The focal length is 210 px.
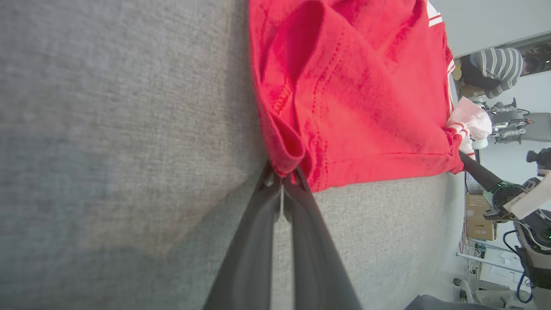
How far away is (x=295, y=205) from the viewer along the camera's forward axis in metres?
0.076

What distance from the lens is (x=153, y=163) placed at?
0.070 m

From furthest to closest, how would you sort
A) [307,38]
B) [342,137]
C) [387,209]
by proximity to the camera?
[387,209], [342,137], [307,38]

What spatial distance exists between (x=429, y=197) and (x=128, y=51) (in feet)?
1.046

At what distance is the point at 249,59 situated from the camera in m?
0.093

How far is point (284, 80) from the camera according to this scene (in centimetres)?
10.5

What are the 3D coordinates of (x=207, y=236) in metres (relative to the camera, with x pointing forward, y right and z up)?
(0.081, -0.026, -0.034)

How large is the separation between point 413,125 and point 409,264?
6.00 inches

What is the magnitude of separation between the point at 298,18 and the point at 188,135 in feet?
0.262

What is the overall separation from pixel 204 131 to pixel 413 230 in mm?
245

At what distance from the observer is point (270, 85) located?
100 millimetres

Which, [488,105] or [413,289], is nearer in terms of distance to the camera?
[413,289]

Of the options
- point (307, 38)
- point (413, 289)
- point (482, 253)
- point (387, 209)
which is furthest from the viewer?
point (482, 253)

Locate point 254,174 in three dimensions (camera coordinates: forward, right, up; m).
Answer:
(0.095, -0.009, -0.012)

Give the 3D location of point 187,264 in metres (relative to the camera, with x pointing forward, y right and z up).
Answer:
(0.077, -0.032, -0.043)

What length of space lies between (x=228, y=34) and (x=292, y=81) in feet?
0.123

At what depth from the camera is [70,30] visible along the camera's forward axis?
0.057 metres

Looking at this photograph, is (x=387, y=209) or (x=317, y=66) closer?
(x=317, y=66)

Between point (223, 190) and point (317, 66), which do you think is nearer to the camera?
point (223, 190)

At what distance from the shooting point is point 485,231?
2.008 metres

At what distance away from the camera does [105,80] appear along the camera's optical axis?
0.062 metres

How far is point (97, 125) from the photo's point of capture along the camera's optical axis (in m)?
0.060

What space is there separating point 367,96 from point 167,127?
0.125 m
